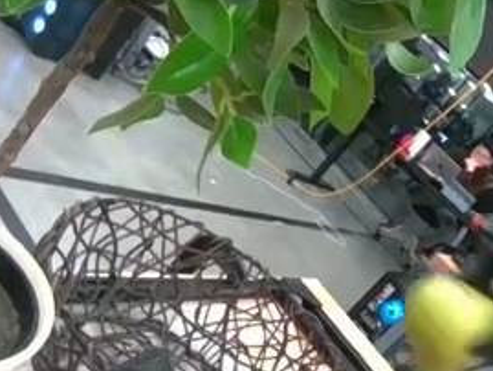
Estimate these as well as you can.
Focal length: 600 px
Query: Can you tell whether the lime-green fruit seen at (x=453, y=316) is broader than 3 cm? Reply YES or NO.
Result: YES
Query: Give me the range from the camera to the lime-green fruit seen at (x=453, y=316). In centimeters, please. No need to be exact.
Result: 47 cm
